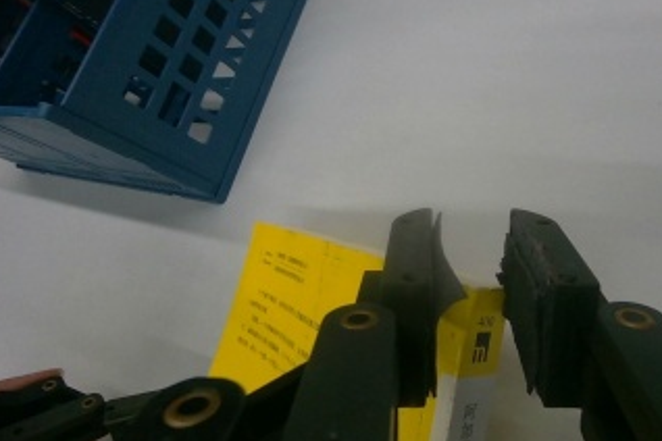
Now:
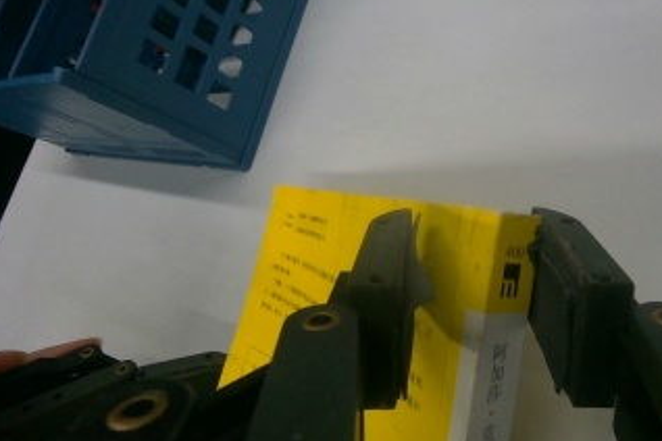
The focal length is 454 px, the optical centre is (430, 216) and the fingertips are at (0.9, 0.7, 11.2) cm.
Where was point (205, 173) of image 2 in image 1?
[176, 202]
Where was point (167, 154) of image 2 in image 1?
[138, 182]
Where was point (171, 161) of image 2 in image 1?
[140, 187]
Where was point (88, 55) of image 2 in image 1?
[75, 91]
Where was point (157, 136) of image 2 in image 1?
[133, 167]
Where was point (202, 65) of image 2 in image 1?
[186, 102]
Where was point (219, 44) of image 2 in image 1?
[202, 82]
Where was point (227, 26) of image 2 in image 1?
[211, 64]
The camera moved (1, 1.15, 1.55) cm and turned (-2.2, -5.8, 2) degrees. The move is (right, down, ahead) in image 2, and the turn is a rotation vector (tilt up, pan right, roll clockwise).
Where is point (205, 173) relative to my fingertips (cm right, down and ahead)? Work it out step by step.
In image 1: (176, 202)
Lens distortion: small
With the camera's turn undone = (176, 202) rotated by (2.2, 5.8, -2) degrees = (232, 193)
Parallax in x = 232 - 205 = 27 px
Pixels from centre = 232 - 430 = -198 px
Depth = (focal length * move right - pixels from centre * move ahead) / parallax = (454 * 1 - (-198) * 1.55) / 27 = (454 - (-306.9)) / 27 = 760.9 / 27 = 28.2 cm
Right of the camera = (x - centre x) * depth / focal length = (205 - 430) * 28.2 / 454 = -14.0 cm
Down from the camera = (y - centre y) * depth / focal length = (173 - 216) * 28.2 / 454 = -2.7 cm
Offset = (right, down, depth) - fingertips = (-14.0, -2.7, 28.2) - (0.9, 0.7, 11.2) = (-14.9, -3.4, 17.0) cm
Would the fingertips close on that exact spot? no
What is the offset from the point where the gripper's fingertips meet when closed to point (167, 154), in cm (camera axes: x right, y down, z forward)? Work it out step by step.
In image 1: (138, 182)
Lens distortion: small
With the camera's turn undone = (138, 182) rotated by (2.2, 5.8, -2) degrees = (197, 176)
Parallax in x = 197 - 167 = 30 px
Pixels from centre = 197 - 430 = -233 px
Depth = (focal length * move right - pixels from centre * move ahead) / parallax = (454 * 1 - (-233) * 1.55) / 30 = (454 - (-361.15)) / 30 = 815.15 / 30 = 27.2 cm
Right of the camera = (x - centre x) * depth / focal length = (167 - 430) * 27.2 / 454 = -15.8 cm
Down from the camera = (y - centre y) * depth / focal length = (154 - 216) * 27.2 / 454 = -3.7 cm
Offset = (right, down, depth) - fingertips = (-15.8, -3.7, 27.2) - (0.9, 0.7, 11.2) = (-16.7, -4.4, 16.0) cm
Would the fingertips close on that exact spot? no
